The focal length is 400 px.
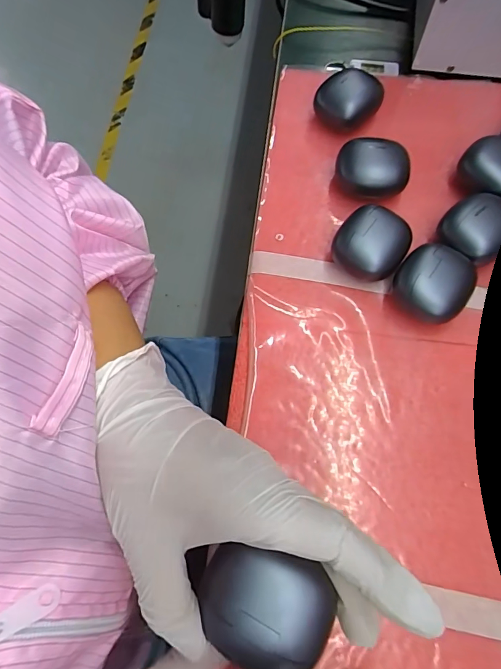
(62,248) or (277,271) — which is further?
(277,271)

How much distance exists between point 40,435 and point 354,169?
283mm

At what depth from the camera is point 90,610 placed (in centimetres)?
17.8

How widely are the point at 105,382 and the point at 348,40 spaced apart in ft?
1.422

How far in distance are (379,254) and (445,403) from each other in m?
0.112

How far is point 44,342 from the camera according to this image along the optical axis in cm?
15.5

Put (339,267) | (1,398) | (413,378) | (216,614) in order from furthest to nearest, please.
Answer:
(339,267)
(413,378)
(216,614)
(1,398)

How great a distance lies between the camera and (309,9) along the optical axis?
45.2cm

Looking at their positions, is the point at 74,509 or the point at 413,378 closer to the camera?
the point at 74,509

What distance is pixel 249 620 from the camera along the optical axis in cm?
16.3

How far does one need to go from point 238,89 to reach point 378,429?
215.6 cm

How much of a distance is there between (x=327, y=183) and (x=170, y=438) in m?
0.266

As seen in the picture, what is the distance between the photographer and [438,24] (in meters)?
0.347

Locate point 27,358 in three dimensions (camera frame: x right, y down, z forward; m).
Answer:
(-0.084, 0.009, 0.153)

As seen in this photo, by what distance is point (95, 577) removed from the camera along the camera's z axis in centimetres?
17.9

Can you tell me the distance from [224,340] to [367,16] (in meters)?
0.386

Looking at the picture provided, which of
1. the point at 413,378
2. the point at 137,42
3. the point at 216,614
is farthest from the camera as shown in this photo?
the point at 137,42

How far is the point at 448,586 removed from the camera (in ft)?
0.775

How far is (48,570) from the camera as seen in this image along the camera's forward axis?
0.559 feet

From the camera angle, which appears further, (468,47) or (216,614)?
(468,47)

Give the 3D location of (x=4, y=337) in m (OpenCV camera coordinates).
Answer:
(-0.089, 0.001, 0.146)

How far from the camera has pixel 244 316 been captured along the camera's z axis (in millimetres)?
304

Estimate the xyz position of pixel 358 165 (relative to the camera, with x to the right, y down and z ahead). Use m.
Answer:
(0.084, -0.132, 0.316)
